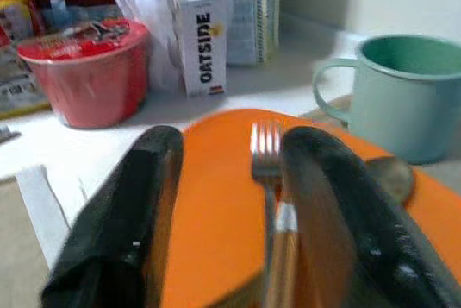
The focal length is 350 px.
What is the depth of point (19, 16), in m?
0.360
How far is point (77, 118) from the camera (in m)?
0.359
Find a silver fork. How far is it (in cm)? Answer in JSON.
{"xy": [265, 134], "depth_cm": 30.5}
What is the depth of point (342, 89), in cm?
38.6
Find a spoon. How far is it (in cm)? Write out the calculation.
Pixel: (394, 173)
Endpoints: (376, 157), (411, 192)
Apparent size = √((411 − 376)² + (192 − 157)²) = 49 px
True size ≈ 3.4 cm
Depth = focal length × true size / apparent size = 350 × 3.4 / 49 = 24.3 cm
